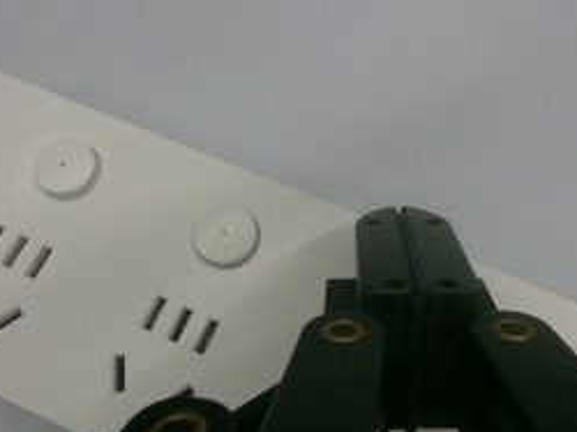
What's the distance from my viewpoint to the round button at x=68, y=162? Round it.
5 in
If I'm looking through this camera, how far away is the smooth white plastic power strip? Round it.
4 in
